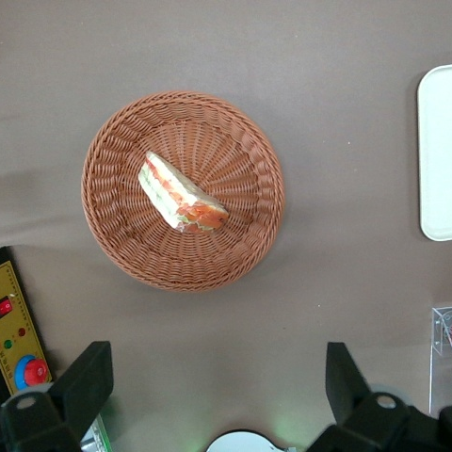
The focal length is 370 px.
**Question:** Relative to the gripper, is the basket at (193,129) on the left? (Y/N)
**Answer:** Y

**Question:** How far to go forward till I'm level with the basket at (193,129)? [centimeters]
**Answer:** 40.9

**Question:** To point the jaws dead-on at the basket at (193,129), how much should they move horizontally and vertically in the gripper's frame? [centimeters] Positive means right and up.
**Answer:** -6.9, 13.8

